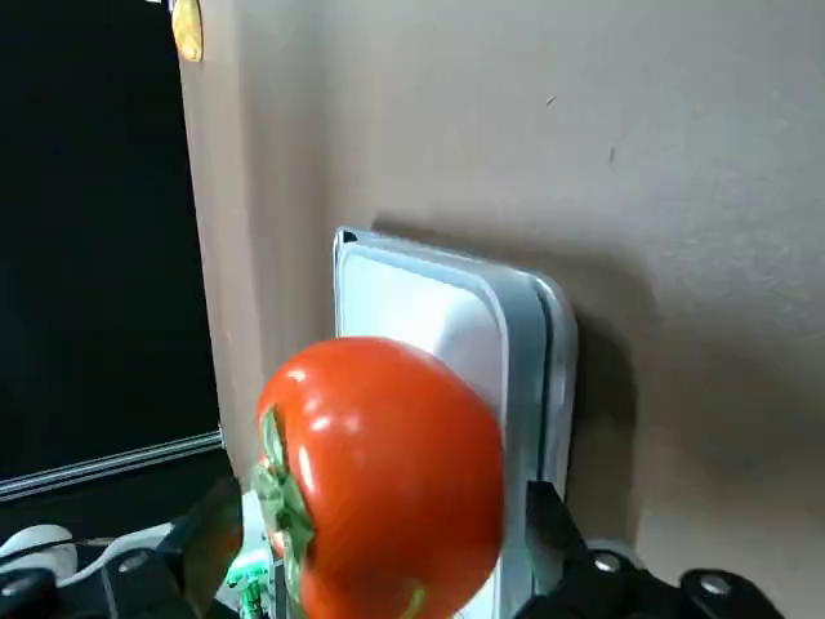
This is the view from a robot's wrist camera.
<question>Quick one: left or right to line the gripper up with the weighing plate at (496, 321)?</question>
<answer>right</answer>
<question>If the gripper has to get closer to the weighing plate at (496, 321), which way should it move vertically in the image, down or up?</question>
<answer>up</answer>
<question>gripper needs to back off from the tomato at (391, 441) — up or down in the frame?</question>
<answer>down</answer>
